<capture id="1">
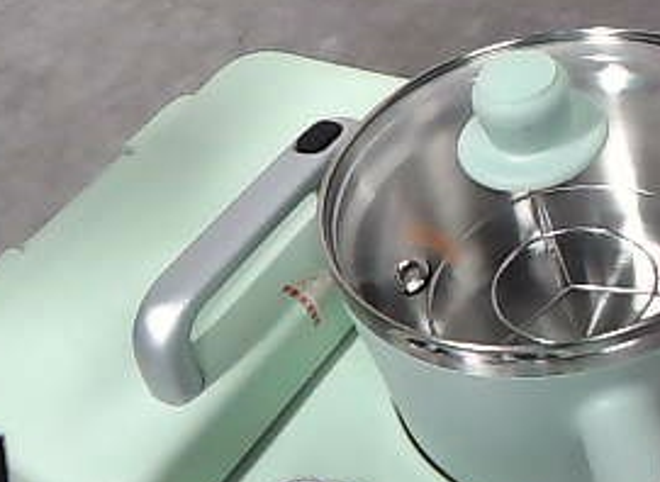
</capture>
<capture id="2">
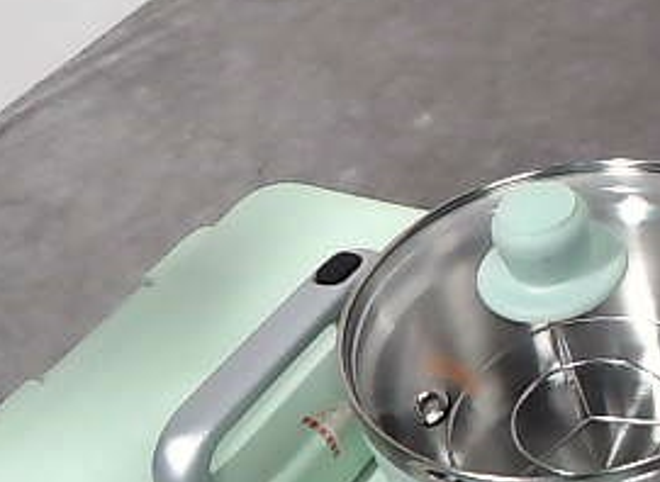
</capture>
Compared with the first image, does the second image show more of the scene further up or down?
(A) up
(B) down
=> (A)
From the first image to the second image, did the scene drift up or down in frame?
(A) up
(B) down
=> (B)
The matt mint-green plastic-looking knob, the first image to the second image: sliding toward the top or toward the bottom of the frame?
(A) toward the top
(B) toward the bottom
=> (B)
